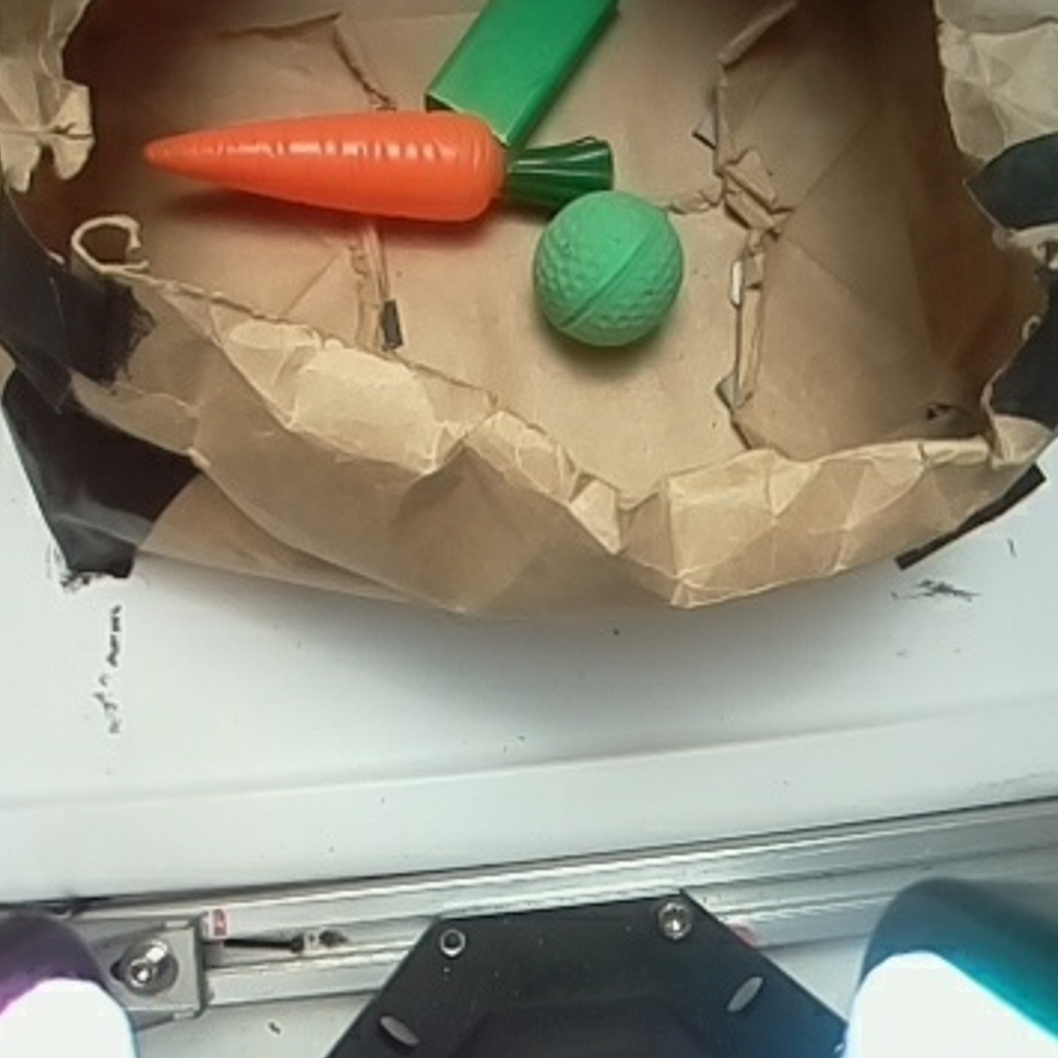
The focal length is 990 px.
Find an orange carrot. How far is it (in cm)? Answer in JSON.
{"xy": [338, 165], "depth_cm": 26.4}
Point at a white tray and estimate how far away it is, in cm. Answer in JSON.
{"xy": [445, 758], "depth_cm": 27.7}
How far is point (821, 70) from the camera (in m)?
0.284
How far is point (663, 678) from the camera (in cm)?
27.6
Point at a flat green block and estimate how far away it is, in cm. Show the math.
Location: (531, 28)
Opposite edges: (480, 9), (574, 71)
Size in the image = sqrt((574 - 480)^2 + (71 - 9)^2) = 113 px
True size ≈ 3.3 cm
Depth = focal length * true size / size in the image = 990 * 3.3 / 113 = 28.9 cm
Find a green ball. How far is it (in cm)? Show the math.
Location: (612, 269)
Opposite edges: (609, 192), (609, 350)
Size in the image = 350 - 192 = 158 px
True size ≈ 4.2 cm
Depth = focal length * true size / size in the image = 990 * 4.2 / 158 = 26.3 cm
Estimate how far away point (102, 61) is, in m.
0.288
